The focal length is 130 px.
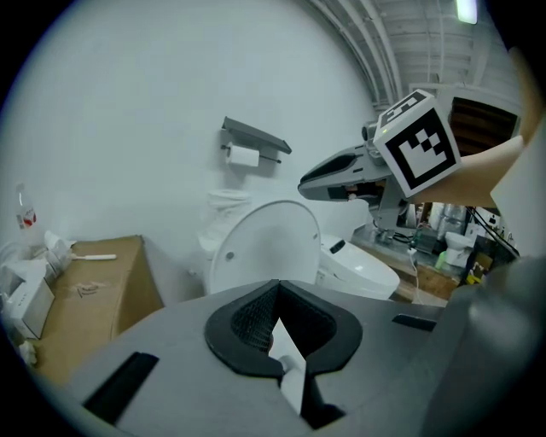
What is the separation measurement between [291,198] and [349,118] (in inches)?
41.55

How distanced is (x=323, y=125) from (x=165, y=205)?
3.208 ft

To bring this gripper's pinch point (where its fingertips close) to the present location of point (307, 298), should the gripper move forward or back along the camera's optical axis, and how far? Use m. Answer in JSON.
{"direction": "back", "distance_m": 0.035}

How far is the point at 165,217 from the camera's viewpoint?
356mm

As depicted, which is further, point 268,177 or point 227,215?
point 268,177

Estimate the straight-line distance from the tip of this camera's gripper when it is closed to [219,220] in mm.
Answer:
184

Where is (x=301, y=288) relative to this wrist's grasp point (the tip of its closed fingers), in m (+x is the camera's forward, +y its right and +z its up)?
(-0.020, 0.011, -0.001)

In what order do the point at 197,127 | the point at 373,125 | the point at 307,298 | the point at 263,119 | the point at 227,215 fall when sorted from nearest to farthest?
the point at 307,298, the point at 373,125, the point at 227,215, the point at 197,127, the point at 263,119

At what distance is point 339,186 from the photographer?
138 mm

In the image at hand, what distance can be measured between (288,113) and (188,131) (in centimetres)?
47.4

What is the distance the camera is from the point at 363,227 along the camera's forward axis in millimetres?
2313

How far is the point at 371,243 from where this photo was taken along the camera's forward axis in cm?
164.9

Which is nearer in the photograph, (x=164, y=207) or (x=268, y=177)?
(x=164, y=207)

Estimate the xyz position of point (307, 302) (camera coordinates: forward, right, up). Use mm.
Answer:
(71, 20, -54)

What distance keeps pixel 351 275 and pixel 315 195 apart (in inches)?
26.29

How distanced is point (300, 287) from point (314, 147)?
84.2cm

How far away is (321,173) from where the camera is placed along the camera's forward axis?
195 mm

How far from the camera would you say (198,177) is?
399mm

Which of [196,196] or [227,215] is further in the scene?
[196,196]

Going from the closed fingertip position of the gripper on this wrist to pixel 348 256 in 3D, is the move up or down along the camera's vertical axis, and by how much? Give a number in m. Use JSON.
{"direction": "down", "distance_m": 0.201}

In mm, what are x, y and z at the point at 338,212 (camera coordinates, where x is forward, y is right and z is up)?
(1209, 613, 43)

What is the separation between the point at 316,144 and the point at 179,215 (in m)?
0.831

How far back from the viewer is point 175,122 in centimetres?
28.8

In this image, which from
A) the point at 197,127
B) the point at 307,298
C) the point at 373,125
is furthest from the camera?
the point at 197,127

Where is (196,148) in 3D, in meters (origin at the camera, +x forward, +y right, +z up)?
(0.362, -0.267, 0.232)

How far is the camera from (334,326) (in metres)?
0.048

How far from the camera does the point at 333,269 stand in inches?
26.91
